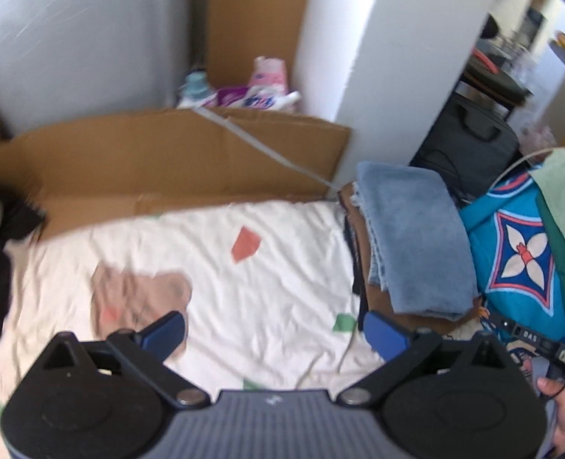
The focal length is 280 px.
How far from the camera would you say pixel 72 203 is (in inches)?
22.43

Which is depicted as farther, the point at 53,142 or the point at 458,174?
the point at 458,174

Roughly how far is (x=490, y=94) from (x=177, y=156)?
2.991 feet

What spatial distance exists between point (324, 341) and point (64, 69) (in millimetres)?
723

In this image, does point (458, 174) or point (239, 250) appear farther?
point (458, 174)

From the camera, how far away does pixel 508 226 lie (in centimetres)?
45.2

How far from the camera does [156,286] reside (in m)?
0.477

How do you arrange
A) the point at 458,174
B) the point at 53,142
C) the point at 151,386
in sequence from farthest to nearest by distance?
the point at 458,174 → the point at 53,142 → the point at 151,386

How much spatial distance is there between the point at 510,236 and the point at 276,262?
503mm

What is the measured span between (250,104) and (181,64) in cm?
23.0

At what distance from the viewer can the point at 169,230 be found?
551mm

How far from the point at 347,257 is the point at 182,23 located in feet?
2.153

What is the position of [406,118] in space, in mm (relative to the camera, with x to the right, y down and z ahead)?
(269, -244, 537)

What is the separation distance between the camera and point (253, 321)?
0.474m

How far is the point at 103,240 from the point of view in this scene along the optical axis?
510mm

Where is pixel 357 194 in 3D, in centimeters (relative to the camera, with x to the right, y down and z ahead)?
(14.0, -6.7, 51.3)

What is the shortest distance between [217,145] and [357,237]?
12.79 inches

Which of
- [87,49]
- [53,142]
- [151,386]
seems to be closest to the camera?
[151,386]

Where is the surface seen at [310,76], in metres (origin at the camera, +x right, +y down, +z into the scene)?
(0.070, -0.370, 0.604)

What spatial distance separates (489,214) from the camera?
498 millimetres

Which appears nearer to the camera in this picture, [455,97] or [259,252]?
[259,252]

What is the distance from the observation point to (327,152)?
561mm

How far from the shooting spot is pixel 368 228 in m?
0.477
